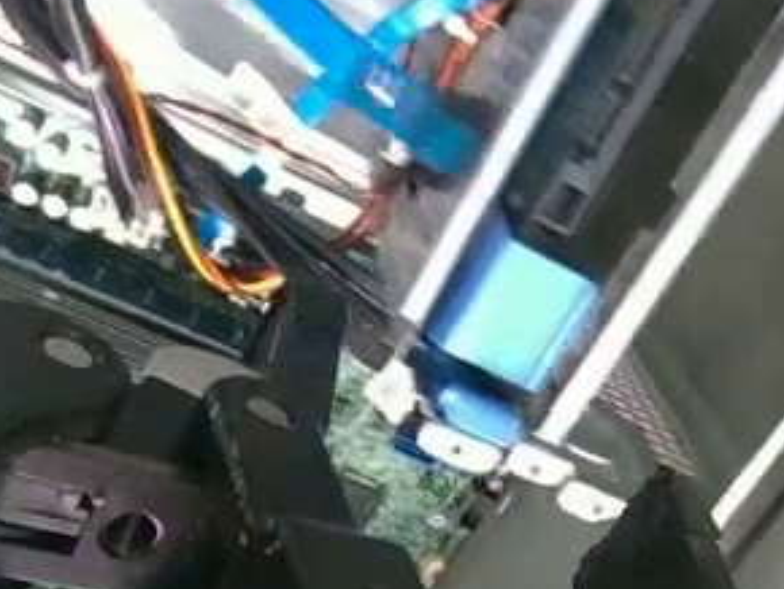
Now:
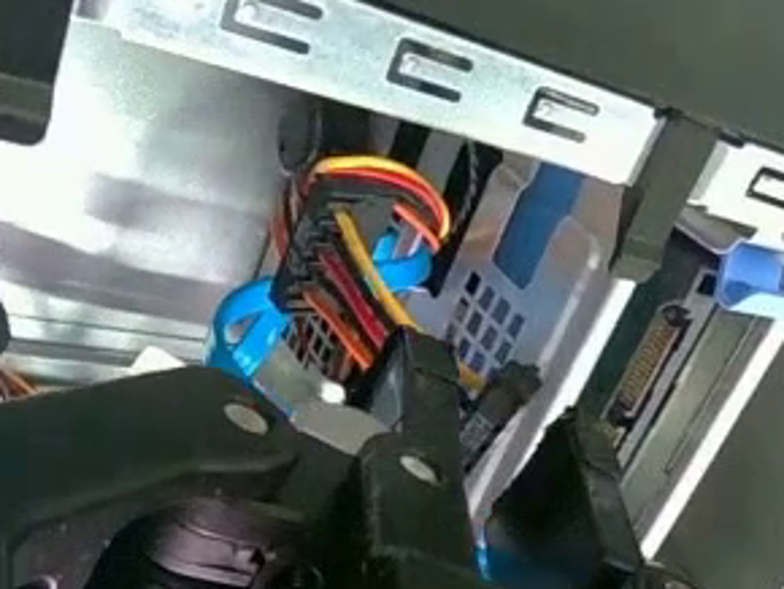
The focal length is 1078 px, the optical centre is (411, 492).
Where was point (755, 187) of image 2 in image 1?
out of view
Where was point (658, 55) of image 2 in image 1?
out of view
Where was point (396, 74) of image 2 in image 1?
out of view
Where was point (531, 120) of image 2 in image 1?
out of view
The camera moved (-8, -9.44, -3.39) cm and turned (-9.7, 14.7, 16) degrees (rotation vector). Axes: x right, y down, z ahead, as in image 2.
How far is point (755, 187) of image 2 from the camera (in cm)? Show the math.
Match in image 1: out of view, so can't triangulate
Estimated depth ≈ 17.1 cm
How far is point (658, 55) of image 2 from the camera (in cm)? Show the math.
Match in image 1: out of view, so can't triangulate
Estimated depth ≈ 14.4 cm
